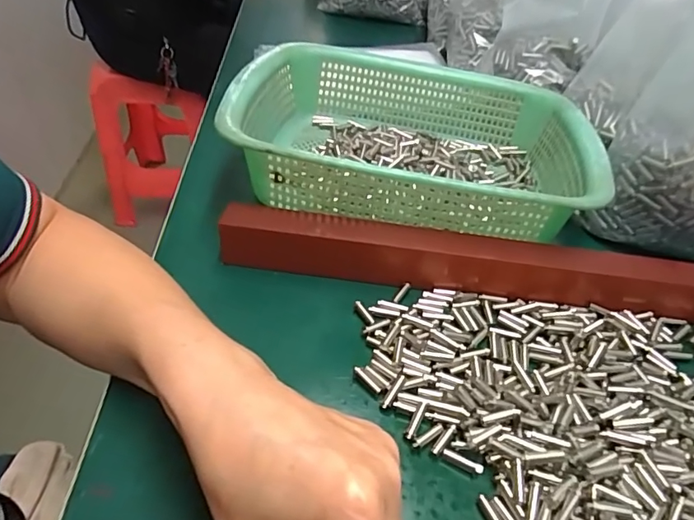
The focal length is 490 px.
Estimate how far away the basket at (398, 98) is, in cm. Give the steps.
Edge pixels: (214, 118), (612, 171)
Real span ≈ 35.5 cm
Apparent span = √((612 − 214)² + (171 − 118)²) = 402 px
Depth = focal length × real span / apparent span = 490 × 35.5 / 402 = 43.3 cm
